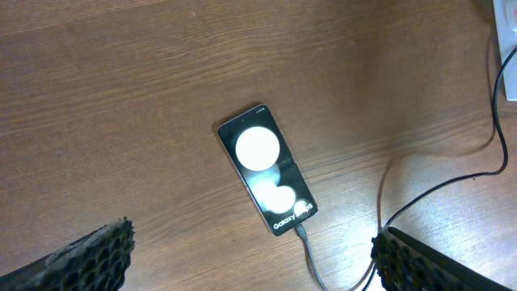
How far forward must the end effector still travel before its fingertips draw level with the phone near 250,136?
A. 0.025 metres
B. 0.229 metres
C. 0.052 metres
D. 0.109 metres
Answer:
B.
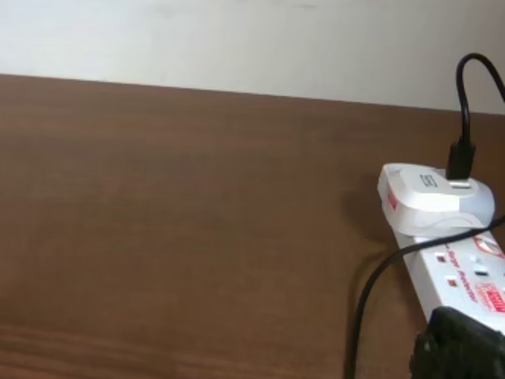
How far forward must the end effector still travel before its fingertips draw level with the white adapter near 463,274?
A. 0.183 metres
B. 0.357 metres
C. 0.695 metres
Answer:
A.
